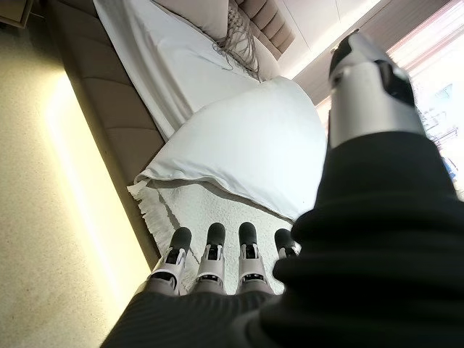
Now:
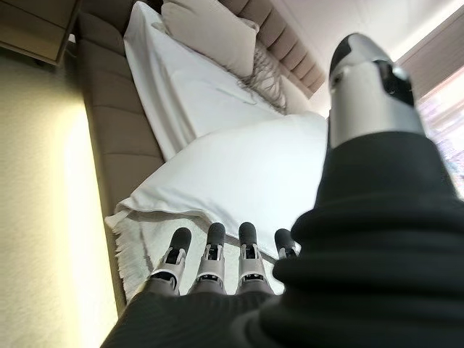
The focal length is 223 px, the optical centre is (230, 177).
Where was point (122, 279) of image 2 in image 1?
[151, 234]
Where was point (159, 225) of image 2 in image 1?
[177, 190]
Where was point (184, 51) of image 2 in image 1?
[161, 12]
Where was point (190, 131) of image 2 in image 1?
[184, 104]
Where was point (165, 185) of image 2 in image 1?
[179, 157]
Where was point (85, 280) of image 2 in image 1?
[104, 241]
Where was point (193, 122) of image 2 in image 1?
[186, 95]
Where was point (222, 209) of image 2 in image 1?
[230, 175]
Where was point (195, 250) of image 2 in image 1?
[209, 208]
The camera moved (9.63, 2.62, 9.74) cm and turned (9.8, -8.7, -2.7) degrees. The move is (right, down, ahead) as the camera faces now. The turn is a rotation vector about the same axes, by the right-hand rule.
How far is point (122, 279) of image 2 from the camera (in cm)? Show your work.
In image 1: (151, 234)
Lens distortion: small
Corrected for the turn = (151, 234) rotated by (-9.8, 8.7, 2.7) degrees = (181, 270)
Disparity in x = 181 - 122 = 59 px
Pixels from centre = 181 - 230 = -49 px
Depth = (focal length * move right - pixels from centre * move ahead) / disparity = (223 * 9.63 - (-49) * 9.74) / 59 = (2147.49 - (-477.26)) / 59 = 2624.75 / 59 = 44.5 cm
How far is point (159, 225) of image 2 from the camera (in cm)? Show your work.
In image 1: (177, 190)
Lens distortion: small
Corrected for the turn = (177, 190) rotated by (-9.8, 8.7, 2.7) degrees = (210, 227)
Disparity in x = 210 - 159 = 51 px
Pixels from centre = 210 - 230 = -20 px
Depth = (focal length * move right - pixels from centre * move ahead) / disparity = (223 * 9.63 - (-20) * 9.74) / 51 = (2147.49 - (-194.8)) / 51 = 2342.29 / 51 = 45.9 cm
